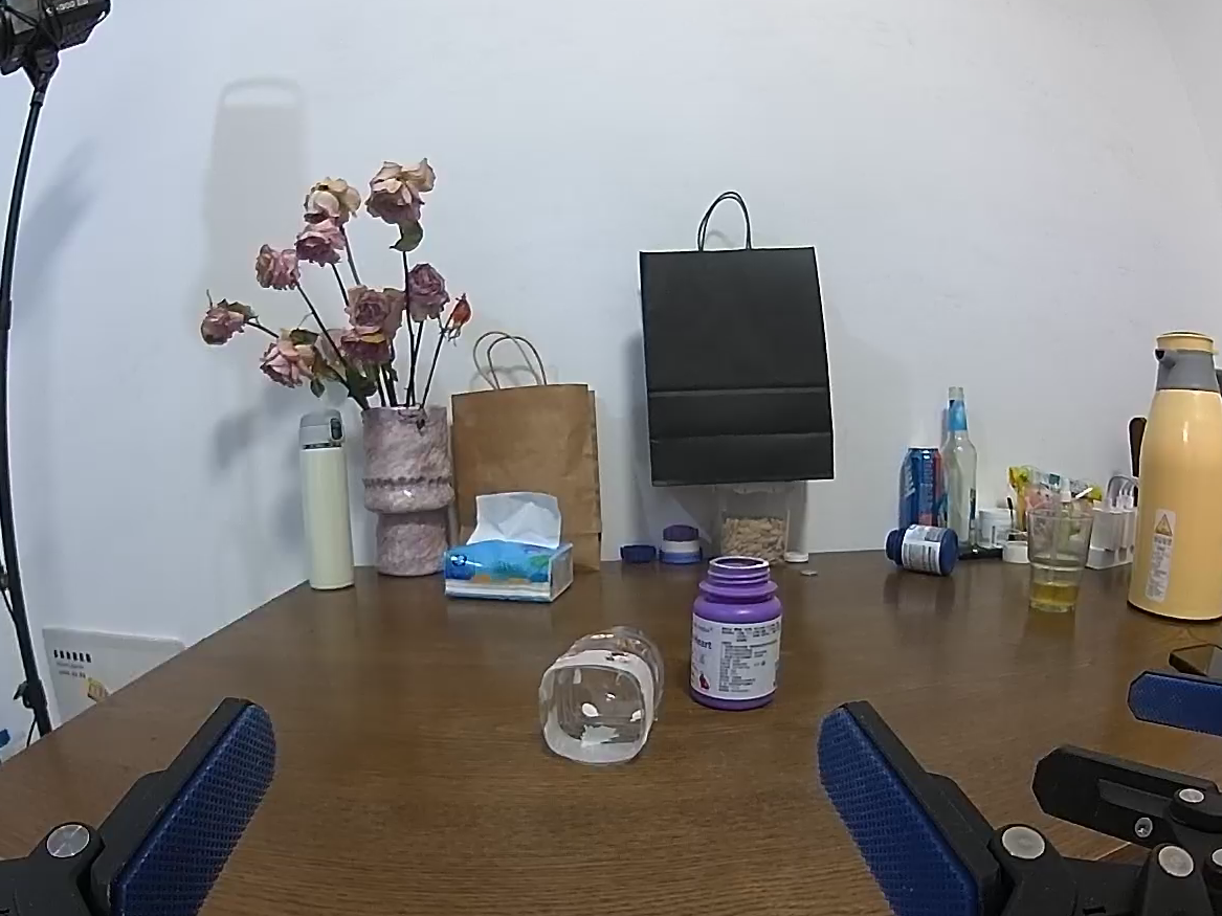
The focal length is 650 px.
Prompt: What's the biggest dimension of the purple bottle at x=737, y=612?
Response: It's about 105 millimeters long.

Prompt: Roughly how far is the tissue box at x=505, y=571 from the cup at x=1058, y=533 in the actual scene?
Response: Roughly 630 millimeters in a straight line.

